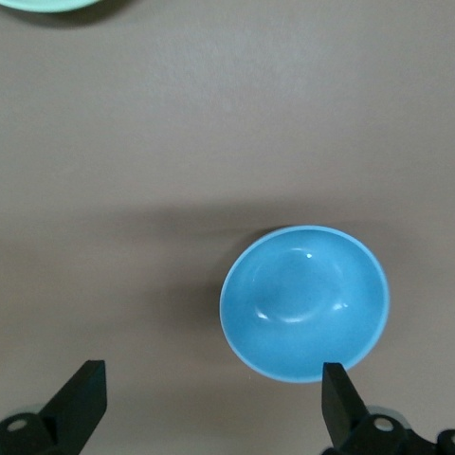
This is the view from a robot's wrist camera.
The blue bowl at (304, 303) is how far from the camera in m? Leave out the unit.
Answer:
0.343
Quick one: lateral offset from the jaws to the blue bowl at (304, 303) in m?
Answer:
0.071 to the right
